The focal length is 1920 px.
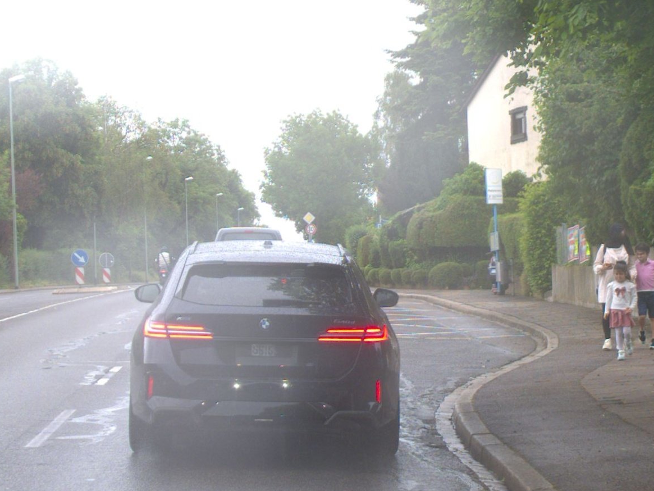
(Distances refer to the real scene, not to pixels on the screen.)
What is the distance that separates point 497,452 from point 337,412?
69.3 inches

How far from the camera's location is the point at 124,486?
477 inches

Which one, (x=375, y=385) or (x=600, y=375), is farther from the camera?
(x=600, y=375)

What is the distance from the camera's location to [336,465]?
1230 cm

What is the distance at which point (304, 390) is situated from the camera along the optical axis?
12320 millimetres

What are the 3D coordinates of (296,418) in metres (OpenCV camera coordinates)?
(-0.19, 1.09, 12.19)

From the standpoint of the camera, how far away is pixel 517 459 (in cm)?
1245

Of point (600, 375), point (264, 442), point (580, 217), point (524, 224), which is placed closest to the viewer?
point (264, 442)

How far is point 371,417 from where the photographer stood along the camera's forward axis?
12.3 metres

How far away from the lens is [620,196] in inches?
1292

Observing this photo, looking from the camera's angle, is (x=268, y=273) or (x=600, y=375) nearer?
(x=268, y=273)

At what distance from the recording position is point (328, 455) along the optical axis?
12230mm

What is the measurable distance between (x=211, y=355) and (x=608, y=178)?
71.6 feet

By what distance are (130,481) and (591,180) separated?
27.1 metres

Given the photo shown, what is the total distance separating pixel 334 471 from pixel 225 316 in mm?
1259

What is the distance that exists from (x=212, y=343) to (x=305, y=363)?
604 mm

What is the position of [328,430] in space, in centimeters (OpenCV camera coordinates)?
(1, 117, 1227)

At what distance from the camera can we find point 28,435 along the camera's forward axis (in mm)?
15086

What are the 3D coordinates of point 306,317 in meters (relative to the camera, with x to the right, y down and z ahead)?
(-0.14, 0.46, 12.40)

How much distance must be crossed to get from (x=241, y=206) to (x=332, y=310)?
0.88 meters

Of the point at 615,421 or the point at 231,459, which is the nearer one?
the point at 231,459

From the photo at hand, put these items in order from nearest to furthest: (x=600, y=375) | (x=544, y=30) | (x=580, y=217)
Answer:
(x=544, y=30) < (x=600, y=375) < (x=580, y=217)

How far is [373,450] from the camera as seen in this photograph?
1258cm
